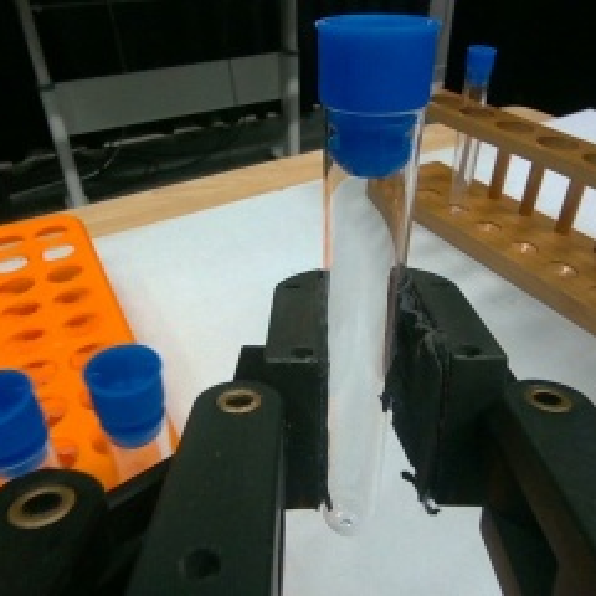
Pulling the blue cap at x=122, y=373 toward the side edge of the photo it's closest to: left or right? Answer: left
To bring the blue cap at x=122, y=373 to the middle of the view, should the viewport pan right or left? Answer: left
